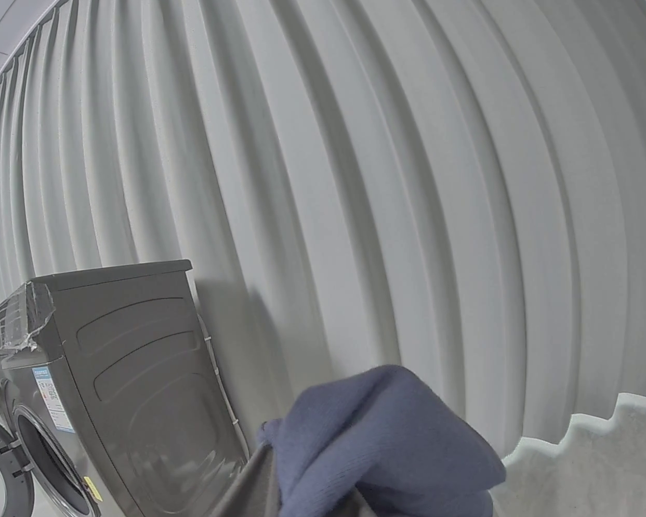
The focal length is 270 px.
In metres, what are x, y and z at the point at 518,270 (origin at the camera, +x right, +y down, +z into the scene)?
(0.540, 0.019, 0.669)

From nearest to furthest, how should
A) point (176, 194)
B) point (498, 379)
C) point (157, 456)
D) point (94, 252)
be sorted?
point (157, 456)
point (498, 379)
point (176, 194)
point (94, 252)

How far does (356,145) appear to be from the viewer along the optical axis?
28.99 inches

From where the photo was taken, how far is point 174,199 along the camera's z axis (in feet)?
2.52

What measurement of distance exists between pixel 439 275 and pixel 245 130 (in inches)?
26.54

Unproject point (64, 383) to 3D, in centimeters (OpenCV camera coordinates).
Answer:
(-37.0, 16.9, 25.4)

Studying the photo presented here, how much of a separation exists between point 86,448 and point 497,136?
3.670 feet

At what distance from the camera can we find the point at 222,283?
0.78 metres

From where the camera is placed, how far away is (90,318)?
1.102ft

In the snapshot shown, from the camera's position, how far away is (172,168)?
75.7 centimetres

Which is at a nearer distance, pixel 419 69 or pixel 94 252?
pixel 419 69

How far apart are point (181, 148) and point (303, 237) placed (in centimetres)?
48.6

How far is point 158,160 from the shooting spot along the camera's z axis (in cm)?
84.1

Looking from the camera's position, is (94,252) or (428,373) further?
(94,252)

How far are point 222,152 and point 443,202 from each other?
0.66 m

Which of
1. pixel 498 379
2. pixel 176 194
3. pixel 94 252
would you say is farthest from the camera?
pixel 94 252

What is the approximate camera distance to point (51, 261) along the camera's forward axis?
894 millimetres

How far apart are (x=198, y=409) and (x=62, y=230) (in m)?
1.10

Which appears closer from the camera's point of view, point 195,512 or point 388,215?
point 195,512

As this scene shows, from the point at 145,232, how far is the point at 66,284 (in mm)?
537

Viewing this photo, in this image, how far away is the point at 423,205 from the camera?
0.68m

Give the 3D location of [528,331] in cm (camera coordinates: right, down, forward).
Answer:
(60.4, 19.0, 67.4)

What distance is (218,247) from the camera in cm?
79.3
